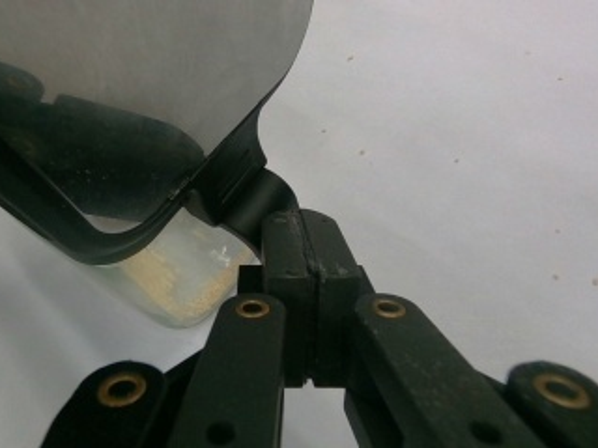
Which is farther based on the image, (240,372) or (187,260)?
(187,260)

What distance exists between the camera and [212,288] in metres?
0.169

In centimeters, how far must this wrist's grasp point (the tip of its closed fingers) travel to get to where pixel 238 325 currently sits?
5.0

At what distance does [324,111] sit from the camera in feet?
0.700

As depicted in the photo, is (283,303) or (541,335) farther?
(541,335)

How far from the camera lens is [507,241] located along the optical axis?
0.548 ft

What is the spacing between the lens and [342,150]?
19.9cm

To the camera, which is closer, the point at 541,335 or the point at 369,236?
the point at 541,335

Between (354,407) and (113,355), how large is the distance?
12.2 cm

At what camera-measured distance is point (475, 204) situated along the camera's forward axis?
0.177m

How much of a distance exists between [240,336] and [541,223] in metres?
0.151

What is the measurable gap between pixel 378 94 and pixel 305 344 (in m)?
0.169

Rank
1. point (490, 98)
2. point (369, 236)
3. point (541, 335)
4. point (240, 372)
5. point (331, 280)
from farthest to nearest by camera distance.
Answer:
point (490, 98), point (369, 236), point (541, 335), point (331, 280), point (240, 372)

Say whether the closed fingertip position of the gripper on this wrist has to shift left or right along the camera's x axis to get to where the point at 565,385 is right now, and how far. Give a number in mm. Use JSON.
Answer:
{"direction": "right", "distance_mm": 37}

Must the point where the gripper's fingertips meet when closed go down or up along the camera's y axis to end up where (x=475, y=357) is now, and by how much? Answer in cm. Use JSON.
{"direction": "down", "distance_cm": 4.0}

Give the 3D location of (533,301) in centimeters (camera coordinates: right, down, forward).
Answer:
(8.4, 2.8, 15.4)

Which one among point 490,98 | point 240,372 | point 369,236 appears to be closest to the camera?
point 240,372

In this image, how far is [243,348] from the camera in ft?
0.196

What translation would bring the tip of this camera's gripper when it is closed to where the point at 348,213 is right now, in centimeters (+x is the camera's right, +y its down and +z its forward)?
(2.3, -1.1, 6.8)

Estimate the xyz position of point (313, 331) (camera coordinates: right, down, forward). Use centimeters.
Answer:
(0.3, 2.1, 7.8)

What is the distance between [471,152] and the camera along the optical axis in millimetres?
191

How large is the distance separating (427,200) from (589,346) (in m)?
0.075

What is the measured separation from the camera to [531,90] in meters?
0.205

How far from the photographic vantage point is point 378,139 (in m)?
0.200

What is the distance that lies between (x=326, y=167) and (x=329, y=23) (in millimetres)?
111

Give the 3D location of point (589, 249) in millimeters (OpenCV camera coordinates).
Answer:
(109, 9, 162)

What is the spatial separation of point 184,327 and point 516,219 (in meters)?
0.141
